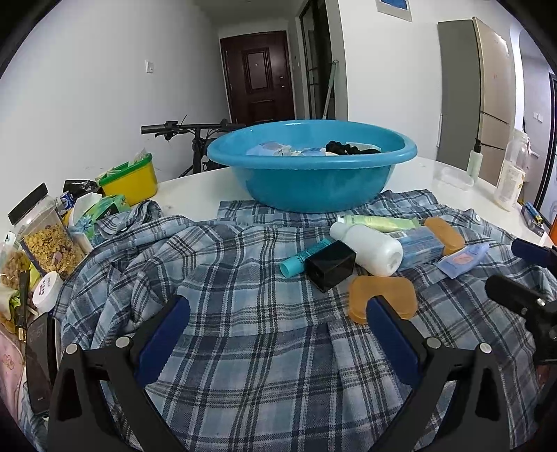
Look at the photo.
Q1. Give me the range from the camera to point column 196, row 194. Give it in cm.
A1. 40.2

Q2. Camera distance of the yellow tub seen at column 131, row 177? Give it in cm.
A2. 37.1

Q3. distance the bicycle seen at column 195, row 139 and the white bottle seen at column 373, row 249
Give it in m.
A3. 0.864

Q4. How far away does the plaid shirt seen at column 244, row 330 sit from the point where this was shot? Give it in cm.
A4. 16.8

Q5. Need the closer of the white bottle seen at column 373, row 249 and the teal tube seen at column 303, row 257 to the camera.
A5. white bottle

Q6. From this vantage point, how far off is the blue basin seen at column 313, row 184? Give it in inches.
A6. 9.3

